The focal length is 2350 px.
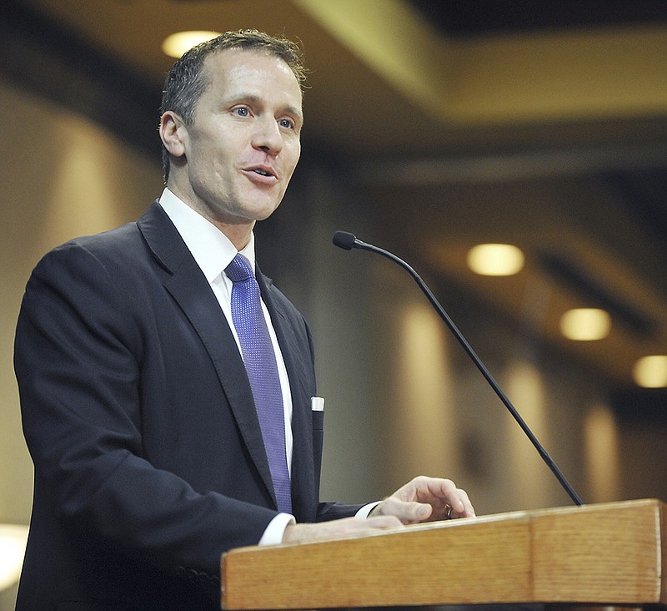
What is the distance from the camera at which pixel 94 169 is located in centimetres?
841

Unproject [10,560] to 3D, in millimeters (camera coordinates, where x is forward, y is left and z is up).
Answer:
(7285, 1004, -791)

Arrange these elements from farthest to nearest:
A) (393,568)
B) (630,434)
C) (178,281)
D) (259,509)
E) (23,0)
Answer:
1. (630,434)
2. (23,0)
3. (178,281)
4. (259,509)
5. (393,568)

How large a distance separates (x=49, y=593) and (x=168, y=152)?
117 centimetres

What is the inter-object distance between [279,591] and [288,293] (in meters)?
8.46

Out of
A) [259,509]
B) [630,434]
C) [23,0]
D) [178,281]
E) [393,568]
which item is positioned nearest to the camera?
[393,568]

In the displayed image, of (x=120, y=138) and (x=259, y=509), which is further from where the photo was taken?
(x=120, y=138)

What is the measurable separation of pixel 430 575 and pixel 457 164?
9050mm

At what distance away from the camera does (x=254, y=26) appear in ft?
27.5

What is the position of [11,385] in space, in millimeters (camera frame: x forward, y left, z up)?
(7488, 1029, -254)

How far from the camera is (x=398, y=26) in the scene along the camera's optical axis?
32.1ft

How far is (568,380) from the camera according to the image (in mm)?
10719

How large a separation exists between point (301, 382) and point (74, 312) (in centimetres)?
80

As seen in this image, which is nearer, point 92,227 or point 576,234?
point 92,227

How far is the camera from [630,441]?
10.5 meters

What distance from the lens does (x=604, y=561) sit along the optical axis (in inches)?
88.3

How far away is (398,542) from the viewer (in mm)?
2338

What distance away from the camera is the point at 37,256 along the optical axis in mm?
7820

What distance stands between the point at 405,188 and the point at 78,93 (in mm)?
3195

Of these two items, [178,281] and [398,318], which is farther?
[398,318]

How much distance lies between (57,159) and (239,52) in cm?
398

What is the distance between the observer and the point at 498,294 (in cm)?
1096

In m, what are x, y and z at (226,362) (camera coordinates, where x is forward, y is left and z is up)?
(3.50, 0.16, -0.09)
